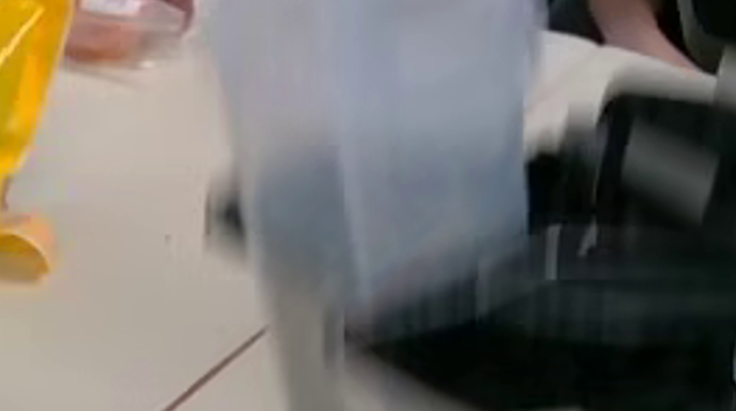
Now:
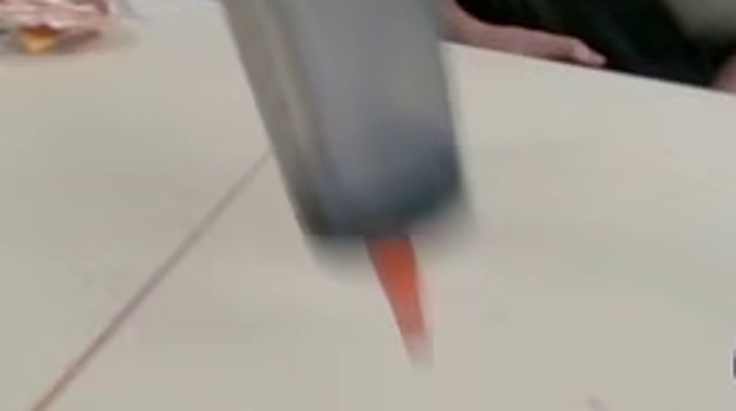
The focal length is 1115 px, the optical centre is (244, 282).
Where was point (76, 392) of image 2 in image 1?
[280, 335]
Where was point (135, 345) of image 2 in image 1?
hidden
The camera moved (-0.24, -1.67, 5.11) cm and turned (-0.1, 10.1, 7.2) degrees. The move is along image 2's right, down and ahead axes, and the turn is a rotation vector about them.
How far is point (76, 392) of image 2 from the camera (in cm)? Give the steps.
Match in image 1: (280, 335)
Lens distortion: small
Corrected for the turn = (280, 335) rotated by (0.1, -10.1, -7.2) degrees = (89, 341)
Parallax in y = 341 − 392 = -51 px
Pixels from centre = 341 − 282 = 59 px
Depth = (focal length × move down − pixels from centre × move ahead) ÷ parallax = (1115 × (-1.67) − 59 × 5.11) ÷ (-51) = (-1862.05 − 301.49) ÷ (-51) = -2163.54 ÷ (-51) = 42.4 cm
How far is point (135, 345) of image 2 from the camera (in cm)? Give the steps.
Match in image 1: hidden, so can't triangulate
Depth ≈ 44.2 cm
